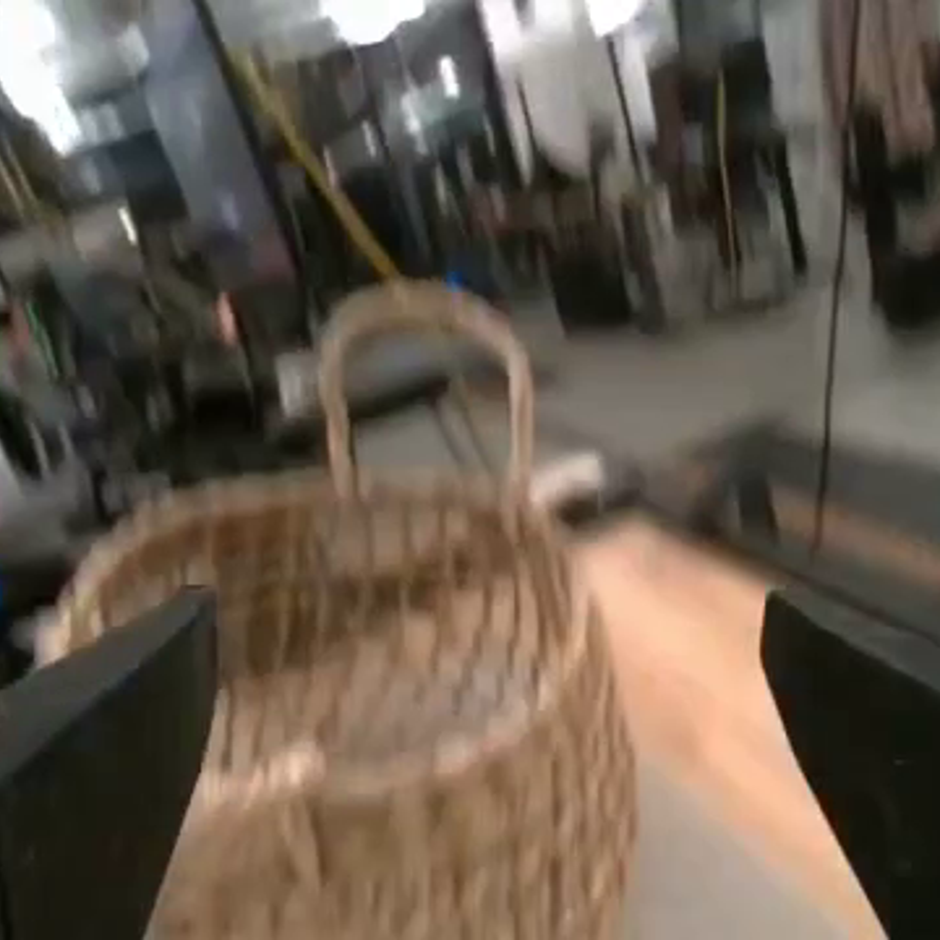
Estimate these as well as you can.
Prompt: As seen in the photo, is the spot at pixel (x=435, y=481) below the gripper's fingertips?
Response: No.

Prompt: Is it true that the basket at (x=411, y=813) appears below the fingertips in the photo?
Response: Yes.

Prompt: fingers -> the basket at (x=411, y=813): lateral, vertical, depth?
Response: 16 millimetres left, 138 millimetres down, 116 millimetres forward.

